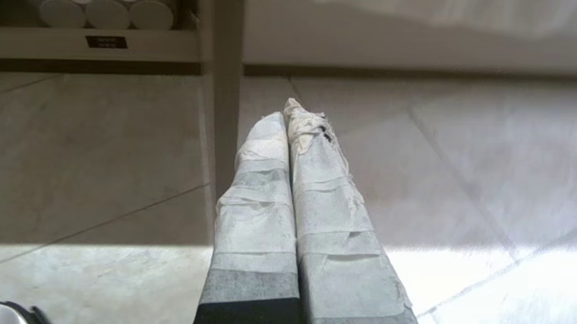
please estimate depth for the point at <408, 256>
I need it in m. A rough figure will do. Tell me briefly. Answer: From where the picture was taken, the point at <408, 256> is about 0.76 m away.
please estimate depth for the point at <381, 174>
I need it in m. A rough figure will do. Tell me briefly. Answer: From where the picture was taken, the point at <381, 174> is about 0.83 m away.
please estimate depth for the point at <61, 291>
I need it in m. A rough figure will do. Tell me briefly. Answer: From where the picture was taken, the point at <61, 291> is about 0.65 m away.
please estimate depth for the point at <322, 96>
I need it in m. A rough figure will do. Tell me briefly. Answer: From where the picture was taken, the point at <322, 96> is about 0.90 m away.
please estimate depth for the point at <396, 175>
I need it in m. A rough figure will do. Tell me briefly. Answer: From where the picture was taken, the point at <396, 175> is about 0.83 m away.
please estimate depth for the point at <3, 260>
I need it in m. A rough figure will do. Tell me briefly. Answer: From where the picture was taken, the point at <3, 260> is about 0.66 m away.
